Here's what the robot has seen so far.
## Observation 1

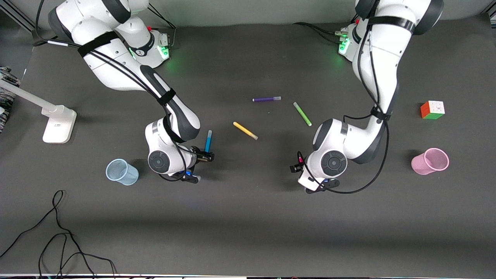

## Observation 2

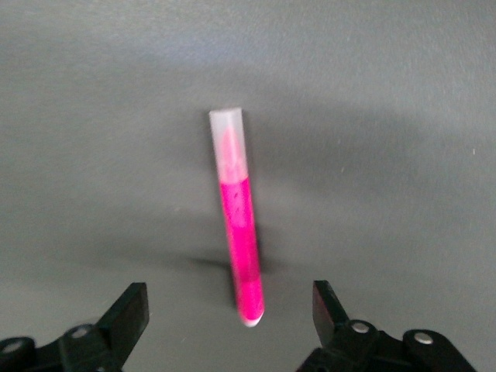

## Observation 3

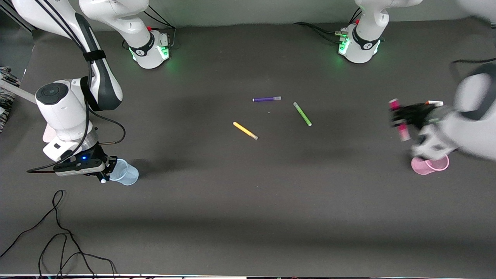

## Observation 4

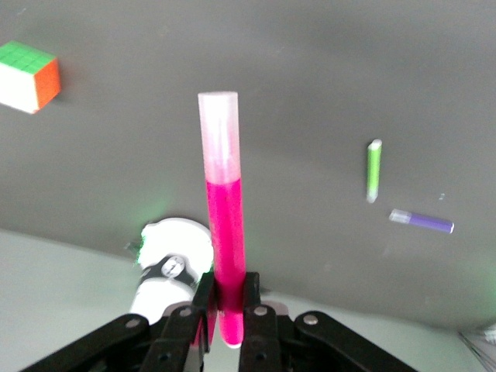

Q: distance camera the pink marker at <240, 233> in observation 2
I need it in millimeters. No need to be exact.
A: That's 169 millimetres.
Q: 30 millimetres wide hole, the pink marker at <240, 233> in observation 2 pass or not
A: Yes
